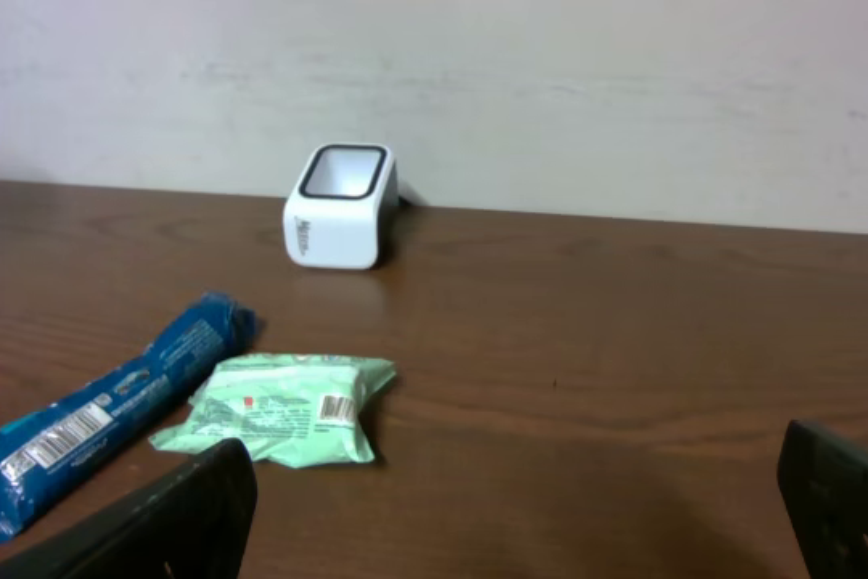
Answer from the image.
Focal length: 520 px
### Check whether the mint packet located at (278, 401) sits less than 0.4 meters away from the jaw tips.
Yes

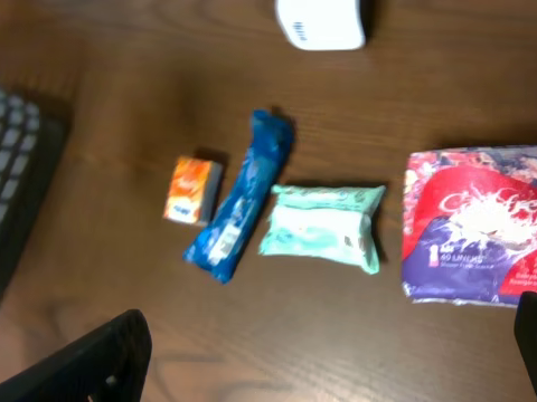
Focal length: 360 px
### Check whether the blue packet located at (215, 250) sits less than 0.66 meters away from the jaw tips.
Yes

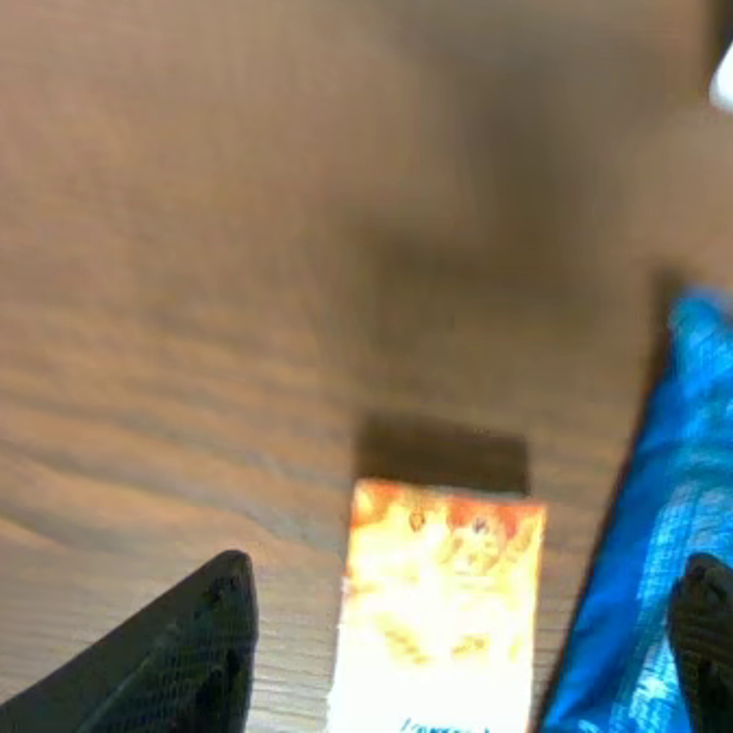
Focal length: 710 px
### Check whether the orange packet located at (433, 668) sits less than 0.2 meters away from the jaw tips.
Yes

